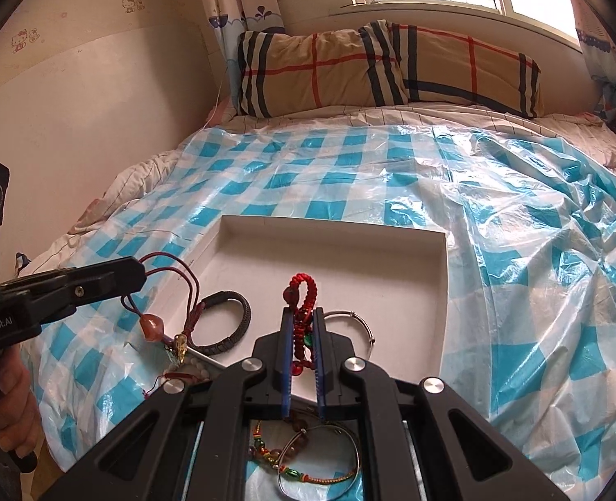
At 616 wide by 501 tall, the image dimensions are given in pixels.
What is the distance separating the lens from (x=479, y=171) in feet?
1.21

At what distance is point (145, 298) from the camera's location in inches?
11.48

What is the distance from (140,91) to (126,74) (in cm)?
10.8

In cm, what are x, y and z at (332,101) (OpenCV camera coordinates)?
(8.7, -51.6, 75.9)

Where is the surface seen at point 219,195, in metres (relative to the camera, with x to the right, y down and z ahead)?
(-0.182, -0.113, 0.490)

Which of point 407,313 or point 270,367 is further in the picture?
point 407,313

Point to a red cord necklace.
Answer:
(167, 292)

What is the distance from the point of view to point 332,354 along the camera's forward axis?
8.7 cm

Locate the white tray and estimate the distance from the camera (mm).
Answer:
[384, 234], 259 mm

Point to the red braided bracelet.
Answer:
[302,304]

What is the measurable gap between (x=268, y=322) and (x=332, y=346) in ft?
0.53

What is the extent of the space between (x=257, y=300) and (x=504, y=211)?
0.34 metres

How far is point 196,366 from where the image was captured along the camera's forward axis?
0.691 feet

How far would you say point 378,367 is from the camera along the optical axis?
0.08 metres

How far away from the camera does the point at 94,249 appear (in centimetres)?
40.4

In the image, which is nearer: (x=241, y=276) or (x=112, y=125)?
(x=241, y=276)

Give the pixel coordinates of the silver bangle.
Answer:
(359, 320)

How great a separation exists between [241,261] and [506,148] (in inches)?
22.77

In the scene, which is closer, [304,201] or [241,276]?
[241,276]

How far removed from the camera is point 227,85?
0.88m

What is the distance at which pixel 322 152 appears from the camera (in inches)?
22.44
